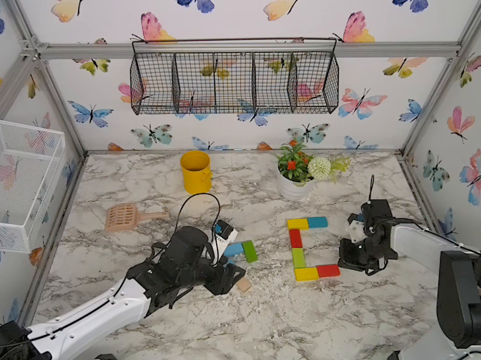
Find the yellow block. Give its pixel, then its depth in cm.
(302, 274), 93.1 cm
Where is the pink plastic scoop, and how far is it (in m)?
(120, 217), 1.037 m
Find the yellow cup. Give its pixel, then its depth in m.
(196, 167), 1.043 m
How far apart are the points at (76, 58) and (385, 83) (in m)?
0.923
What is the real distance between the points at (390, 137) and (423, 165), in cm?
14.5
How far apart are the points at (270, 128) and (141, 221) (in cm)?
53.6
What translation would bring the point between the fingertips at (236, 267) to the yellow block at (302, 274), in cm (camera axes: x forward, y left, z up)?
12.0, -18.2, -5.0
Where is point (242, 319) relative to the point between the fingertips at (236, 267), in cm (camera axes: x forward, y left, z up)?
5.5, -1.7, -14.5
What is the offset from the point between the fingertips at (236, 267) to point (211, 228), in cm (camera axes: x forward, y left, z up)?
-11.0, 5.3, 10.6
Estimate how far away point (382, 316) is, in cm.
87.0
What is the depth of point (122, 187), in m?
1.138
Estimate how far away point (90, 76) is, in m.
1.033
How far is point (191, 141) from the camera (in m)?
1.246
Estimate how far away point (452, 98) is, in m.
1.054
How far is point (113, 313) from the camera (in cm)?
52.1
